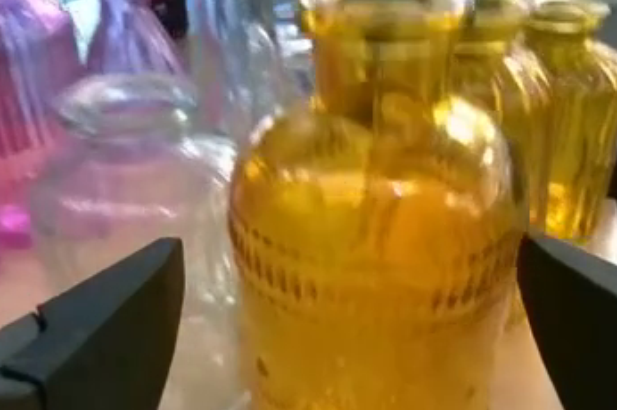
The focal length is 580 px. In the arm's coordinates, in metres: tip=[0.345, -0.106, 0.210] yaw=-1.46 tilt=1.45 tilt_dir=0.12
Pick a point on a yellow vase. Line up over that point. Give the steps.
Yellow vase: pixel (377, 221)
Going straight down, the gripper lands at: (353, 259)
Error right in the picture ~ 0.004 m
Error up in the picture ~ -0.004 m
Picture right, in the arm's axes = (cos(yaw), sin(yaw)) = (cos(-1.46), sin(-1.46)) = (0.111, -0.994)
Picture up, in the arm's axes = (-sin(yaw), cos(yaw)) = (0.994, 0.111)
Move = error right * picture right + error up * picture up = 0.004 * (0.111, -0.994) + (-0.004) * (0.994, 0.111) = (-0.004, -0.004) m
Goal = tip + move = (0.345, -0.106) + (-0.004, -0.004) = (0.341, -0.110) m
Length of the move = sqrt((-0.004)**2 + (-0.004)**2) = 0.006 m
Lined up already (within 0.02 m)? 0.006 < 0.02, so yes
